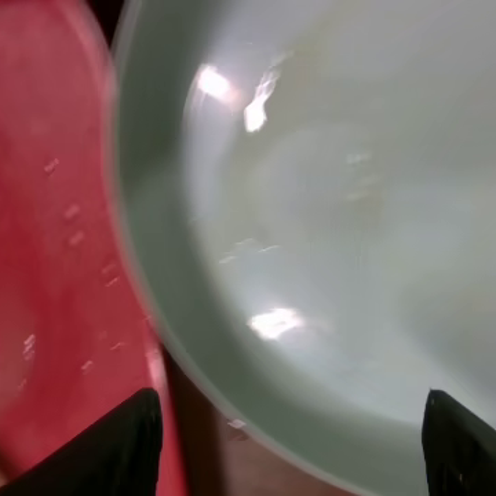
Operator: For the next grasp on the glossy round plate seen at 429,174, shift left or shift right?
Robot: right
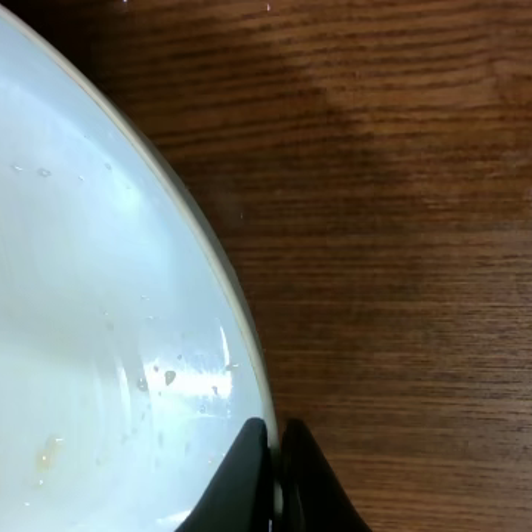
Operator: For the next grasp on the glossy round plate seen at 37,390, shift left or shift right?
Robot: left
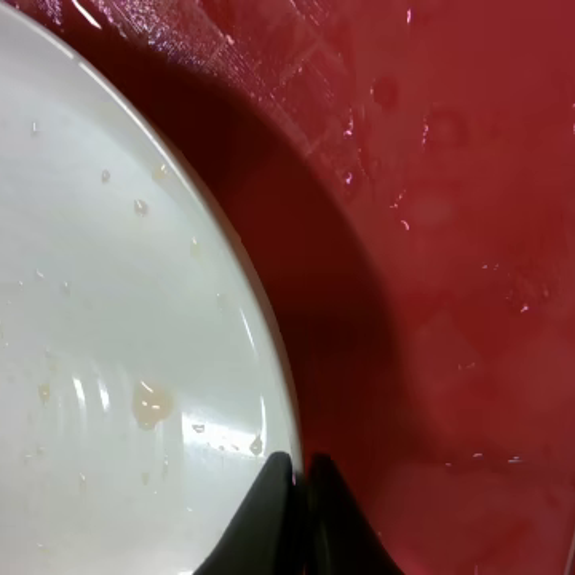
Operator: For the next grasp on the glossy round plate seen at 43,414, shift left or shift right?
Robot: left
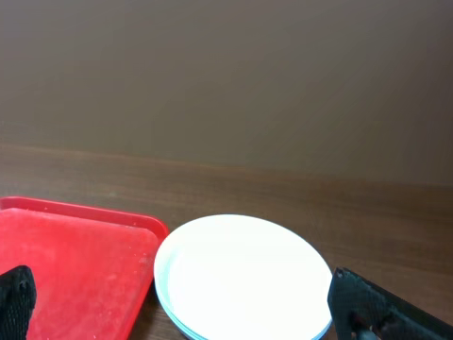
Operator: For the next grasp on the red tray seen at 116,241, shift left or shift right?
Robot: left
